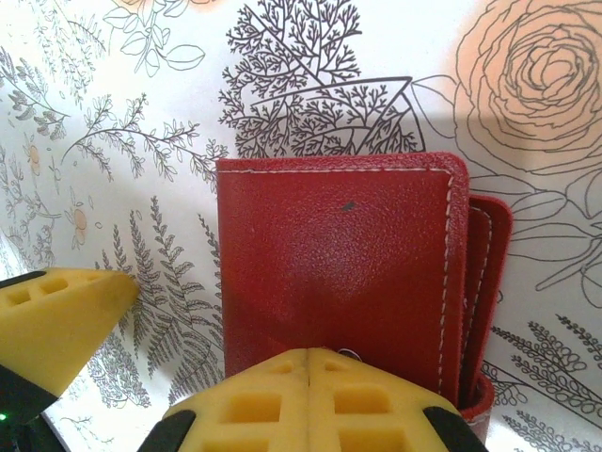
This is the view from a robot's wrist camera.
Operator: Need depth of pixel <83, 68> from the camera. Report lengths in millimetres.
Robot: About 166 millimetres.
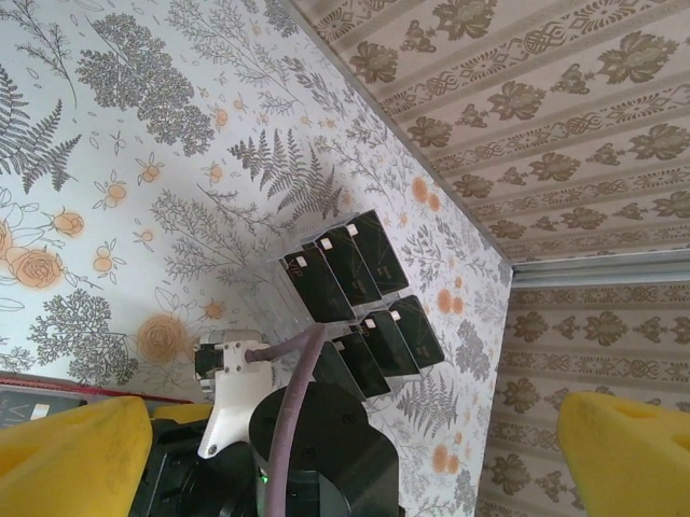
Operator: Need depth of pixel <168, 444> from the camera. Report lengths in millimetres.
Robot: About 249 millimetres.
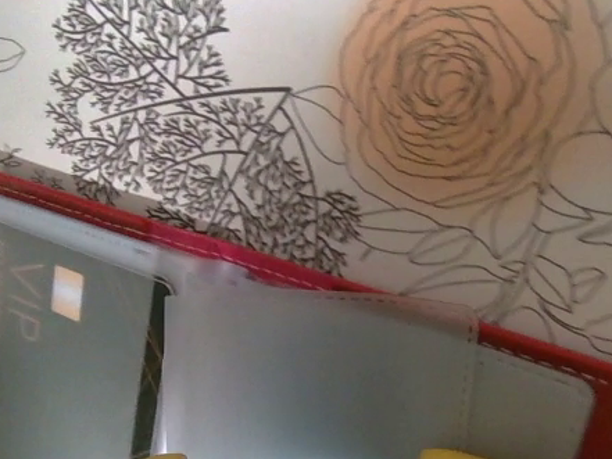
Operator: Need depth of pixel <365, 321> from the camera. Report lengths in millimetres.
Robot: About 95 millimetres.
